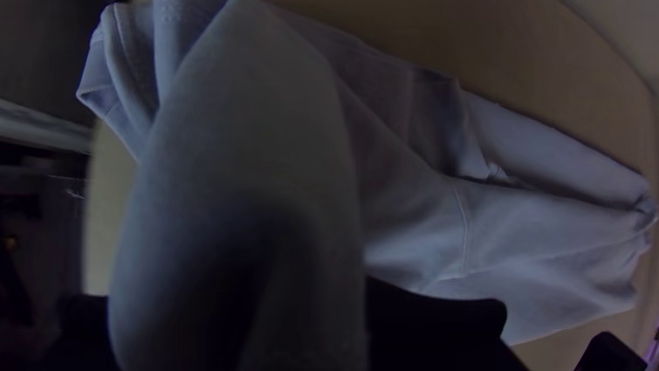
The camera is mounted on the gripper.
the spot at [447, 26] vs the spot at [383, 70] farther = the spot at [447, 26]
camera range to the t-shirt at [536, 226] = 0.160 metres
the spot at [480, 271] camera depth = 0.160 metres
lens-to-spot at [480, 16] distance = 0.210 metres
